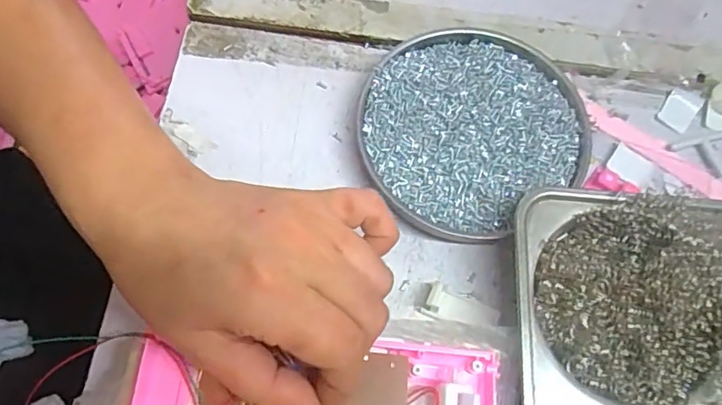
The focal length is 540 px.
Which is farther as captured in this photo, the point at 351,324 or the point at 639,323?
the point at 639,323

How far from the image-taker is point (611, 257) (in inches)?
10.80

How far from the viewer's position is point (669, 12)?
37.2 centimetres

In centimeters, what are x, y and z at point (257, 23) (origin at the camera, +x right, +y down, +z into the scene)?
(-6.9, -11.9, 35.8)

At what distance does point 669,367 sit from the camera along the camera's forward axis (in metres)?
0.257

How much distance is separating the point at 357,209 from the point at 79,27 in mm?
173

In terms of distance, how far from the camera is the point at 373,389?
24.8cm

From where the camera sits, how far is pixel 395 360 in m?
0.253

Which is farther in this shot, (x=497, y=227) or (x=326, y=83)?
(x=326, y=83)

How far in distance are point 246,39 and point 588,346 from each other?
0.276 m

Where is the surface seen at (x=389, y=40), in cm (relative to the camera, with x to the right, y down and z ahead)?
(1.9, -10.8, 35.8)

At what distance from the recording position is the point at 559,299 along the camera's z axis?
26.9cm

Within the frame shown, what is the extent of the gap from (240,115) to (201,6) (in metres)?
0.081

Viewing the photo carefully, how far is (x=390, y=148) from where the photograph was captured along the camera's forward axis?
31.7 cm

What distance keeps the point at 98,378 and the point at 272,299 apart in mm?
146

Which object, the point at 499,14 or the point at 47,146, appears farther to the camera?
the point at 499,14

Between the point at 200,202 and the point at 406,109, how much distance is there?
149 mm

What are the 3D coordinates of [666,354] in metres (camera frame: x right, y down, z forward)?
(0.146, 0.073, 0.258)

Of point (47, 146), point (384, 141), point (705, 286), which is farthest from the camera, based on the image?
point (384, 141)

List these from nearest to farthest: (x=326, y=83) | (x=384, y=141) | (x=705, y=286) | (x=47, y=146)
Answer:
1. (x=47, y=146)
2. (x=705, y=286)
3. (x=384, y=141)
4. (x=326, y=83)

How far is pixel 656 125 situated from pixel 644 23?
0.244 feet

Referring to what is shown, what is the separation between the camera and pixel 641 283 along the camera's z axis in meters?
0.264

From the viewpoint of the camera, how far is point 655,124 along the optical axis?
0.352 meters
